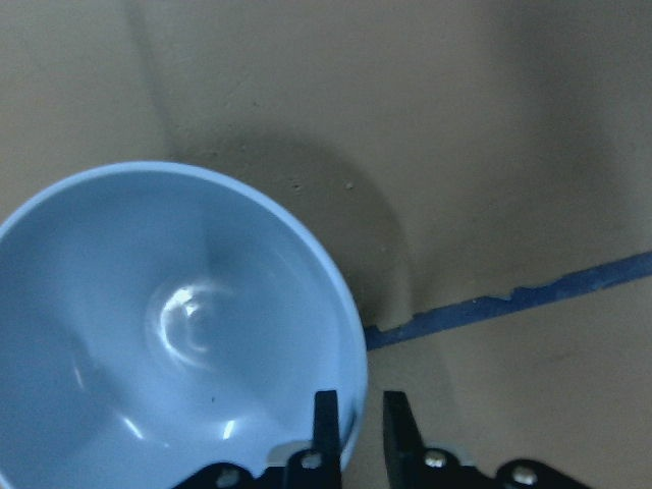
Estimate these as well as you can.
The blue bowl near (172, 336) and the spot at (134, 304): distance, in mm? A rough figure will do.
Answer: 21 mm
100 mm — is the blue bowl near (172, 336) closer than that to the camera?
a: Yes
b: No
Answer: b
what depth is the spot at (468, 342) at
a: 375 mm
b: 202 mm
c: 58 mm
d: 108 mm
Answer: b
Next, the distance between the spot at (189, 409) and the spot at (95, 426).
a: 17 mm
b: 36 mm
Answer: b
